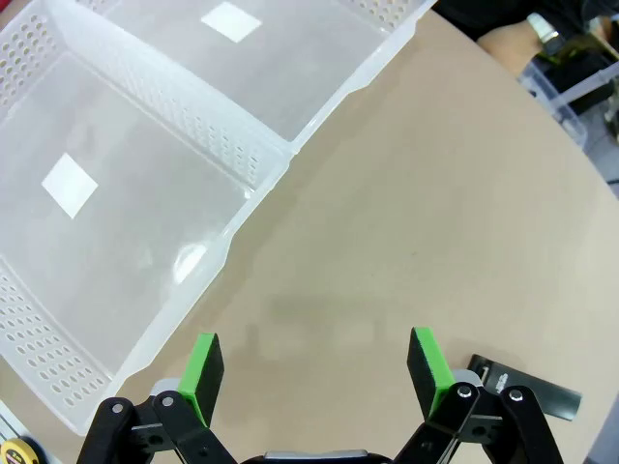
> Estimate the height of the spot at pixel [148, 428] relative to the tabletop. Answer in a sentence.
Its height is 16.6 cm.
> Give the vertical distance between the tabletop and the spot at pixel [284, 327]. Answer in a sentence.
It's 0.0 cm up.
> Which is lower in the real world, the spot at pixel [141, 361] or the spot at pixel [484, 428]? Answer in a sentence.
The spot at pixel [141, 361] is lower.
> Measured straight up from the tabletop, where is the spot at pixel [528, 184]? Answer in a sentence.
It's 0.0 cm up.
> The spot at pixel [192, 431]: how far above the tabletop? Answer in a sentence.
Its height is 17.2 cm.
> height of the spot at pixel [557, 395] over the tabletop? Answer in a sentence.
It's 5.4 cm up.
